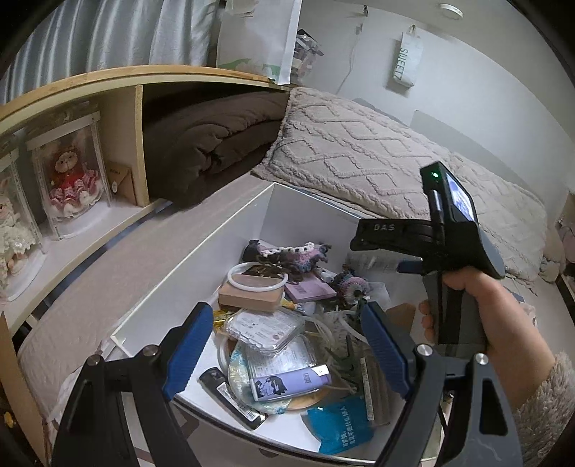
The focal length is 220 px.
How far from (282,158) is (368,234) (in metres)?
0.505

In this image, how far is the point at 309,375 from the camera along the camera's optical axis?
0.610 feet

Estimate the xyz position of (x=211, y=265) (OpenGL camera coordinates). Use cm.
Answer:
(-8.1, -2.0, -23.1)

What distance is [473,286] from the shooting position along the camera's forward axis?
0.375ft

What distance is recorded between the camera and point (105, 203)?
13.60 inches

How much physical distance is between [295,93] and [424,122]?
2.406 feet

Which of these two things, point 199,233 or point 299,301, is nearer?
point 299,301

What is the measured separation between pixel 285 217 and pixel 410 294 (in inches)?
9.08

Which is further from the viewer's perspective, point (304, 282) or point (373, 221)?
point (304, 282)

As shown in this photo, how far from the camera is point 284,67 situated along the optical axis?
0.562 metres

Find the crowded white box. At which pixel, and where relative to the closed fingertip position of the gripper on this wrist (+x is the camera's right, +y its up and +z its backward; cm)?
(201,259), offset (-8.0, 2.3, -7.2)

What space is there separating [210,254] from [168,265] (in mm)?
155

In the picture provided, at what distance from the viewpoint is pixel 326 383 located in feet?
0.608

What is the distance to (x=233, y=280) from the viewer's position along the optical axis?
283 millimetres

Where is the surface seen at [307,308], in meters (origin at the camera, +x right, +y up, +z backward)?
(0.029, -0.080, -0.276)

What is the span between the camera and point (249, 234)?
32.9 cm

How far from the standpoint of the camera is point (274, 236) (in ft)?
1.271
